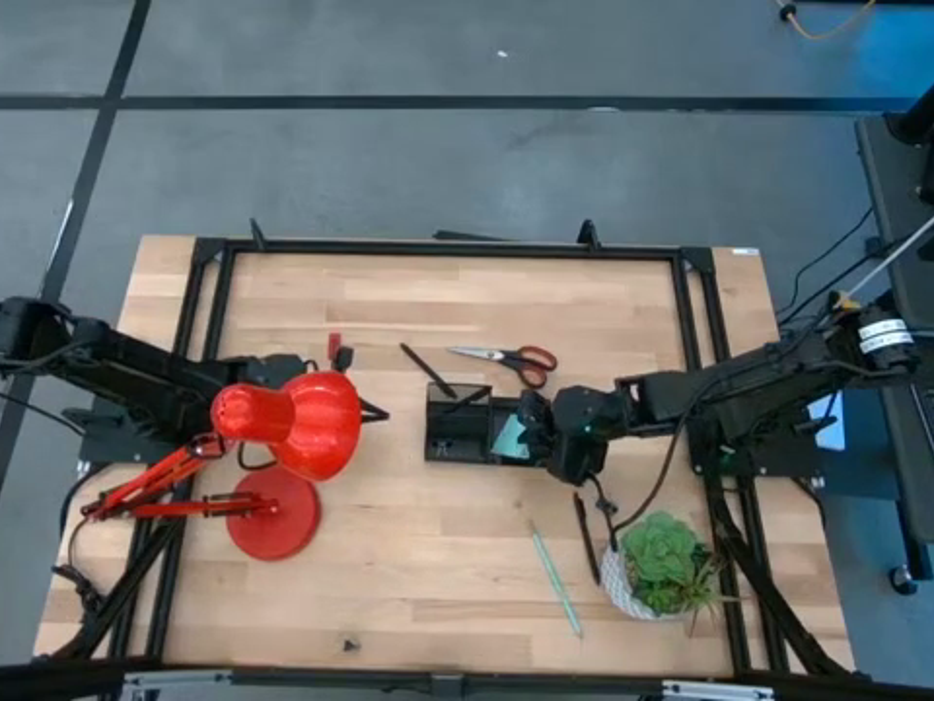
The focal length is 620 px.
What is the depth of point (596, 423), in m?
0.803
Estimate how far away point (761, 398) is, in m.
0.873
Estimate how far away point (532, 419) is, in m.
0.882
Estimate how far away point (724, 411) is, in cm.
92.9
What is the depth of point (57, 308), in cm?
72.4
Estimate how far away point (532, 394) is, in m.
0.894
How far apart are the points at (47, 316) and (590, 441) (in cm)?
71.9
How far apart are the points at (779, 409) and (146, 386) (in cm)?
88.4
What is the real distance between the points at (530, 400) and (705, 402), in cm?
23.2
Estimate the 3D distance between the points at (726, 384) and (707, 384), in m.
0.024
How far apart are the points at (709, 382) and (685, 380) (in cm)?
2.9
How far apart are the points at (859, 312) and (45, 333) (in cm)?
94.7
